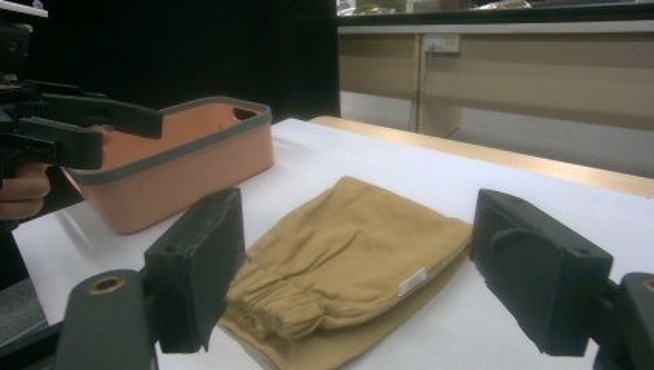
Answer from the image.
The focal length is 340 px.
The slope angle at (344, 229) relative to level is 6°.
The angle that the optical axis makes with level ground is 29°.
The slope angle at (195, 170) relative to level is 83°.
